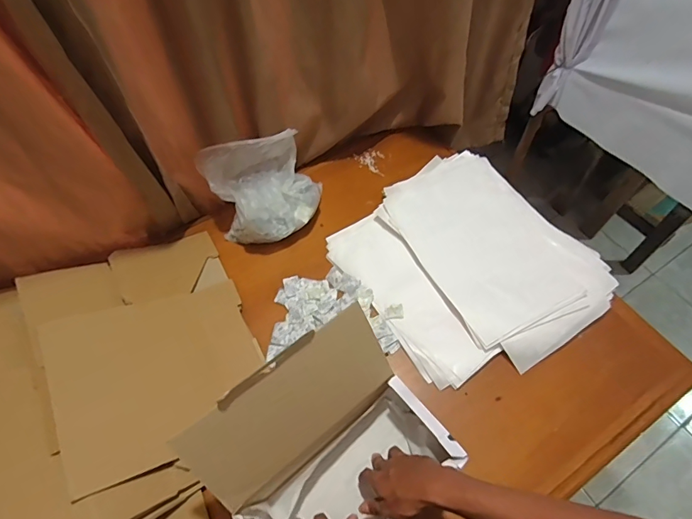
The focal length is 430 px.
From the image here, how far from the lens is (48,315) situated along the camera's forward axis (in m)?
0.688

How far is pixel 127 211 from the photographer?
778 mm

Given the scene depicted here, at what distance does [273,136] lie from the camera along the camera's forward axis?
2.677 ft

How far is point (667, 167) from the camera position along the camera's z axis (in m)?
0.931

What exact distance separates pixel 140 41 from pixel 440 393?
2.299 ft

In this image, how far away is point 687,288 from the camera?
5.343ft

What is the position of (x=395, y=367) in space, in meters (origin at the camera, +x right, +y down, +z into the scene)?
(0.085, 0.188, 0.746)

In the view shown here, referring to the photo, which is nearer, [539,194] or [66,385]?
[66,385]

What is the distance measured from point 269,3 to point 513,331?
25.66 inches

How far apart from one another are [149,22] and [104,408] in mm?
559

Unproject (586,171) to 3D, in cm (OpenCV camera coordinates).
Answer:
(87.6, -32.0, 157.3)

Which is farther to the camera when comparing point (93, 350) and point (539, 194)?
point (539, 194)

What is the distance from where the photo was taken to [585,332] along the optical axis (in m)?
0.760

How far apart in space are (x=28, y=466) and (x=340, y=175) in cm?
74.3

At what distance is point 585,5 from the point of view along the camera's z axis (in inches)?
34.79

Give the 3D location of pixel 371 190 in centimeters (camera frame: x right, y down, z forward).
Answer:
(5.8, -15.5, 97.1)

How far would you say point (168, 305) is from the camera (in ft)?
2.550

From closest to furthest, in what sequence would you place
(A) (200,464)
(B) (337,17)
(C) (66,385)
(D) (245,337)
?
(A) (200,464)
(C) (66,385)
(B) (337,17)
(D) (245,337)

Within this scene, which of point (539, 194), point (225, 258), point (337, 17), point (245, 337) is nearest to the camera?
point (337, 17)

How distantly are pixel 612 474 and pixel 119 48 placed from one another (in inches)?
63.27

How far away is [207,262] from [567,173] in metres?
1.378

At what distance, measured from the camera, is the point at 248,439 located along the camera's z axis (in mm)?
554

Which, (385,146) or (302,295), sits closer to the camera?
(302,295)
